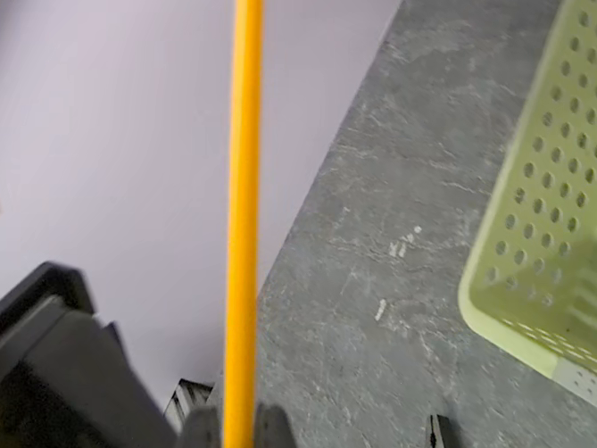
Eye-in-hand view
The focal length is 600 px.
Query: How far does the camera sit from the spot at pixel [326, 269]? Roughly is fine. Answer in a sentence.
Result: Its depth is about 598 millimeters.
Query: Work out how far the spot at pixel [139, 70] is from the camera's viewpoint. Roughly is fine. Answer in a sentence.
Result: I'd estimate 571 millimeters.
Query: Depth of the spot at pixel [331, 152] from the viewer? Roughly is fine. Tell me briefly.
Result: About 643 millimeters from the camera.
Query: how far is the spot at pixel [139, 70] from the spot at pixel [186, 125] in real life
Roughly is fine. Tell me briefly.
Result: Best guess: 75 millimeters.
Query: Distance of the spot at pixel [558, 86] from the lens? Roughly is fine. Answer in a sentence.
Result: I'd say 359 millimeters.
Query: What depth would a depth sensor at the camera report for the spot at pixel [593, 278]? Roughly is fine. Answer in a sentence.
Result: It's roughly 395 millimeters from the lens.
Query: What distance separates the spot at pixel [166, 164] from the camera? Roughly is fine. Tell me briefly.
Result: About 623 millimeters.
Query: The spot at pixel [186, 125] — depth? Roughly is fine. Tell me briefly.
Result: Approximately 615 millimeters.
